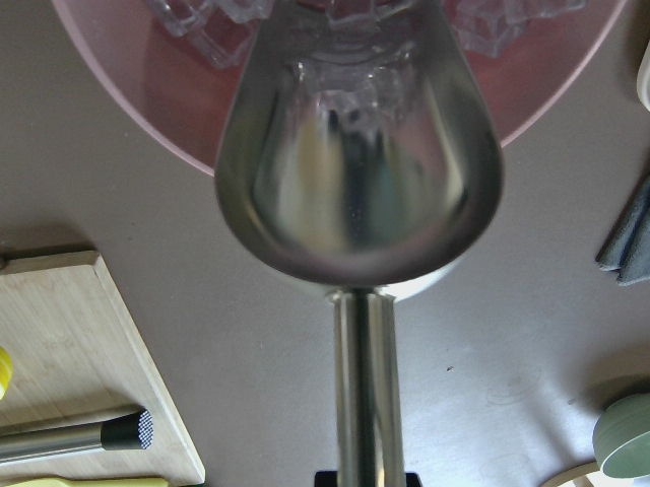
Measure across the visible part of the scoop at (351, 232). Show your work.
Real span ≈ 6.7 cm
Edges: (216, 187), (450, 265)
Apparent span = √((450 − 216)² + (265 − 187)²) = 247 px
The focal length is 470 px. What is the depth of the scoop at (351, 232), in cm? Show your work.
Depth = focal length × real span ÷ apparent span = 470 × 6.7 ÷ 247 = 12.7 cm
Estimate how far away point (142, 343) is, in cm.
38.3
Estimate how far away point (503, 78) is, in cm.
21.3
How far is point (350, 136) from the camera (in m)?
0.127
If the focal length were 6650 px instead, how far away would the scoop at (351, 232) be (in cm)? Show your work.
Depth = focal length × real span ÷ apparent span = 6650 × 6.7 ÷ 247 = 180.4 cm
